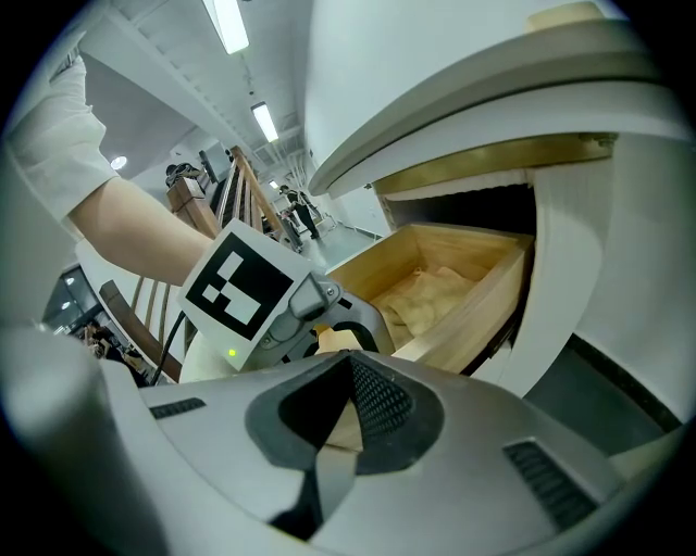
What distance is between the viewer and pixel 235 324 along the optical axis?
3.67 inches

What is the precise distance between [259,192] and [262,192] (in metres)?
0.078

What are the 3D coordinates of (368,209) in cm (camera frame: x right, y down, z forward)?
(19.2, -80.0, 197.4)

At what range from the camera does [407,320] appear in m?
0.230

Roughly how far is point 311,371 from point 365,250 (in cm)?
23.7

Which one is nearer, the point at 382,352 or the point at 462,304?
the point at 462,304

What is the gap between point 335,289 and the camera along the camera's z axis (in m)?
0.137

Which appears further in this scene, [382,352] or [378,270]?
[378,270]

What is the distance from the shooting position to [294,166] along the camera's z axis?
13.174 ft

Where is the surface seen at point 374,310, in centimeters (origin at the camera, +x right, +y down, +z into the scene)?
(2.0, 3.5, 15.1)

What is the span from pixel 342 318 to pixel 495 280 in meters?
0.142

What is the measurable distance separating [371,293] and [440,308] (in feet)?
0.433

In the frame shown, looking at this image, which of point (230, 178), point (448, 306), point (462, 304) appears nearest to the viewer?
point (462, 304)

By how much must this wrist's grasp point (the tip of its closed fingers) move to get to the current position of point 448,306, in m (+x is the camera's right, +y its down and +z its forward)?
(0.143, -0.005, 0.106)

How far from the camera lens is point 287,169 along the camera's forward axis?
4.145m

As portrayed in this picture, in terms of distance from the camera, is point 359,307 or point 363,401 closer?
point 363,401

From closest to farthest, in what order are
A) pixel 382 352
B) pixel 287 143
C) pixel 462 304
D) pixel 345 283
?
pixel 462 304, pixel 382 352, pixel 345 283, pixel 287 143

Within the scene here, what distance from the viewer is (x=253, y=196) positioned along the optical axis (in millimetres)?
2428

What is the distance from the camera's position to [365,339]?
154mm

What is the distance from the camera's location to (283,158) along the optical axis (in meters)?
3.657

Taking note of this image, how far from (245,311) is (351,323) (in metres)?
0.089

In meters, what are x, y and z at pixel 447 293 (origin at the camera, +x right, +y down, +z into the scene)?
(0.144, 0.032, 0.230)

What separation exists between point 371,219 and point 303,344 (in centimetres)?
210.8

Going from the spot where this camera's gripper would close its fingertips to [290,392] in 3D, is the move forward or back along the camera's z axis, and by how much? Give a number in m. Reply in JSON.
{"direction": "back", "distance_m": 0.047}

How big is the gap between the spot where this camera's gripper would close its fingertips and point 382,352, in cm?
6.0

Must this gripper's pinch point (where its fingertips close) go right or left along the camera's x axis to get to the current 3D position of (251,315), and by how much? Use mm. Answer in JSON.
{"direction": "left", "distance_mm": 60}

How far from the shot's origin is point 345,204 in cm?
285.6
